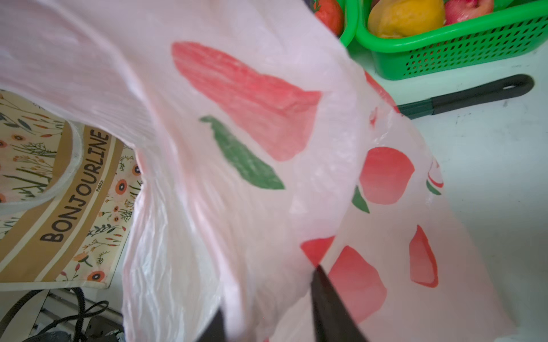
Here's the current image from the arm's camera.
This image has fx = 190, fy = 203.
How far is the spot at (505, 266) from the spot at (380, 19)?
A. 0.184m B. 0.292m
B
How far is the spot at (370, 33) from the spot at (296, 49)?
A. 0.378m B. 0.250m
B
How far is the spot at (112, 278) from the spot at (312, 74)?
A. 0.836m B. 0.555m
B
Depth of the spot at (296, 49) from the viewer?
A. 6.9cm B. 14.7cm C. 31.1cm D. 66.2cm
A
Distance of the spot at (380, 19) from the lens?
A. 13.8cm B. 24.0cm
B
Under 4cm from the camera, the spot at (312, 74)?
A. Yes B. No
B
